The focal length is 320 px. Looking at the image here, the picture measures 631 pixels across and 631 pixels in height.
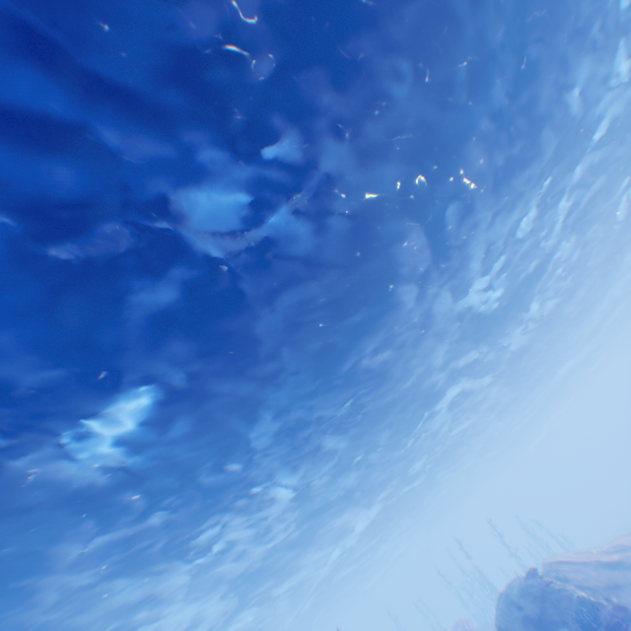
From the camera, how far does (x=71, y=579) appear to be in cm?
1101

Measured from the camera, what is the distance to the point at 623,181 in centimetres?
1698

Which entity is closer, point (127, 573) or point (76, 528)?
point (76, 528)

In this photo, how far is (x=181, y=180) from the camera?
20.2 feet

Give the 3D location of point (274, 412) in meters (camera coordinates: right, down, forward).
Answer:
(-1.54, 3.66, 11.89)

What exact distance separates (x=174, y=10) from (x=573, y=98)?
42.7 ft

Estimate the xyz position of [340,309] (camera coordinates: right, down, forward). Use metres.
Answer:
(0.85, -0.22, 10.63)

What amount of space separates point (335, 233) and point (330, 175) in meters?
1.57

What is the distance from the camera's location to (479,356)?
20094 mm

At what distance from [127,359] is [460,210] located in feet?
37.1

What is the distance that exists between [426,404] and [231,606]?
62.8 ft

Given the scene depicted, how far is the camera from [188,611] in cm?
1808

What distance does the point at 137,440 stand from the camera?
9.13 m

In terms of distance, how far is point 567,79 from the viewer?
10.3 metres

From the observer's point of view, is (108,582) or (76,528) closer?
(76,528)

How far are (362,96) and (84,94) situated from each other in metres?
5.34

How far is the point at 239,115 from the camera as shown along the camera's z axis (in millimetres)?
6051

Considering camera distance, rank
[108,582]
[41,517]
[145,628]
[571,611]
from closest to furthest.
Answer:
1. [41,517]
2. [571,611]
3. [108,582]
4. [145,628]

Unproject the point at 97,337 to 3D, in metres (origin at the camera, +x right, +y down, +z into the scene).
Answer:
(-4.80, 0.49, 6.94)

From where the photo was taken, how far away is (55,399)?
7215mm

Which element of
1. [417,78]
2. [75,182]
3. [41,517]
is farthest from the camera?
[41,517]

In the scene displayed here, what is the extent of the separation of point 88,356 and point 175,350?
5.97 feet
